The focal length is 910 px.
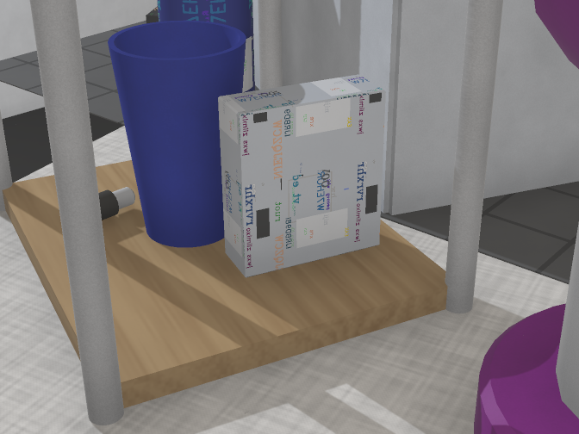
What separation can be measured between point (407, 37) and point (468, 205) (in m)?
0.121

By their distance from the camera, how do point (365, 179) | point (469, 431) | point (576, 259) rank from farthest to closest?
point (365, 179), point (469, 431), point (576, 259)

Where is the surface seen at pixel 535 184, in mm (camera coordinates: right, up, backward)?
(158, 21, -581)

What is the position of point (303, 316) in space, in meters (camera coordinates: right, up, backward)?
(0.007, -0.047, -0.431)

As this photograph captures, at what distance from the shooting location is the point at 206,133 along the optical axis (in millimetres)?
457

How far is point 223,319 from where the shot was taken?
0.430 m

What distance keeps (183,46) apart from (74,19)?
187 millimetres

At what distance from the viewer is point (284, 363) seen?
423 mm

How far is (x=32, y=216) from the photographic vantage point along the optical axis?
1.721ft

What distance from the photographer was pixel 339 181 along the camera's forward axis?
46.1cm

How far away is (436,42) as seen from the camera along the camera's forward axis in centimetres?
51.0

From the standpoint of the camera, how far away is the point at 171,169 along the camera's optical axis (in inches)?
18.30

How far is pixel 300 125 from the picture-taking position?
43.7 centimetres

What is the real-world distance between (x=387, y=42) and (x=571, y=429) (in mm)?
256

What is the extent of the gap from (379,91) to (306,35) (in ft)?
0.634

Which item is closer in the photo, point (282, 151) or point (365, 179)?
point (282, 151)

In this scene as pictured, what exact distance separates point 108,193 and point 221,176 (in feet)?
0.253

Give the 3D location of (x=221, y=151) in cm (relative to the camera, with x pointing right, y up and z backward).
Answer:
(-3.4, 3.2, -45.5)

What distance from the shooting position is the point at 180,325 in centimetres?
42.6

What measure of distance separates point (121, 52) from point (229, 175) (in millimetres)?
78

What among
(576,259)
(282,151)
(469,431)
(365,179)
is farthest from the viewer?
(365,179)
